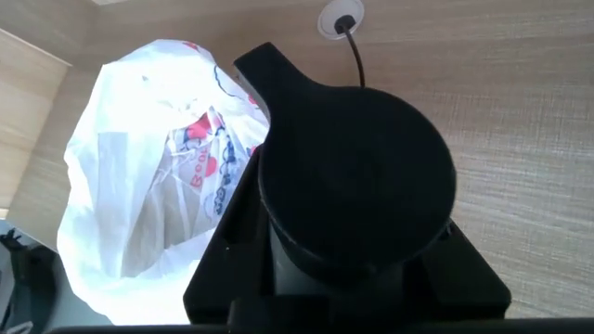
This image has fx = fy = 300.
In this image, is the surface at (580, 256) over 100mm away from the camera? yes
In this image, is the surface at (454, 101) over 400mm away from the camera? no
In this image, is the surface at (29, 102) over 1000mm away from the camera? no
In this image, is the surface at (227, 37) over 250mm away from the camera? yes
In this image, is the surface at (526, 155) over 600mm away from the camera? no
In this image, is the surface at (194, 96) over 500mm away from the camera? no
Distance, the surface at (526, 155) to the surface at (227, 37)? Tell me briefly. Somewhere around 384mm.
